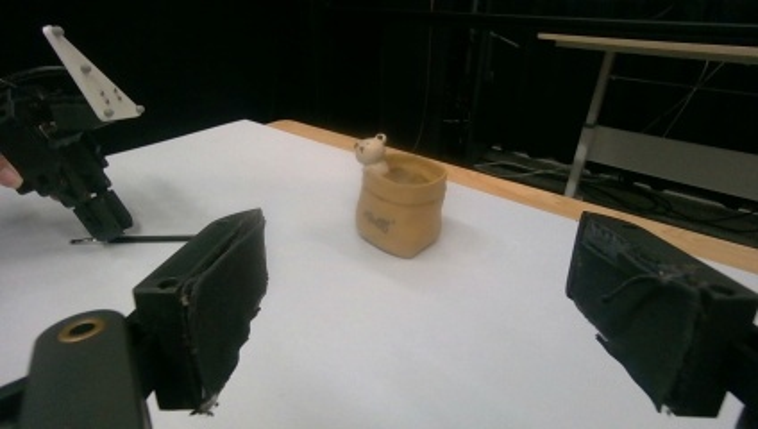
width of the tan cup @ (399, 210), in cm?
7.8 centimetres.

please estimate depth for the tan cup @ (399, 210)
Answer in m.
0.339 metres.

